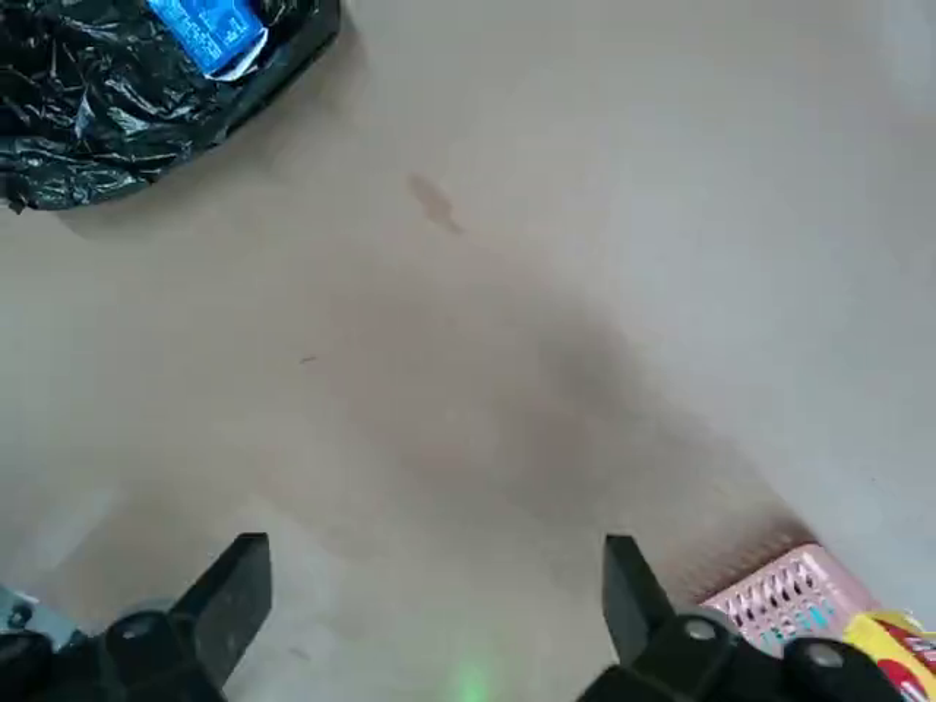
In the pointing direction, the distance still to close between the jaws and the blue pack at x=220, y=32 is 28 centimetres.
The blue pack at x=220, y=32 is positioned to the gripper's left.
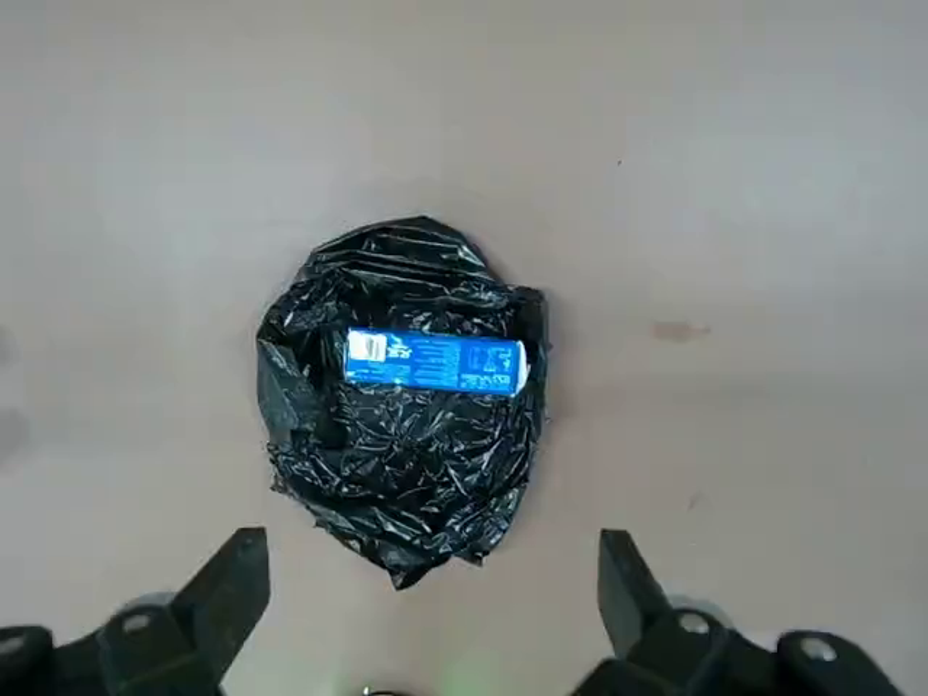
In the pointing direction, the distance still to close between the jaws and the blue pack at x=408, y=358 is 42 centimetres.
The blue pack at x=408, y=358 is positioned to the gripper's left.
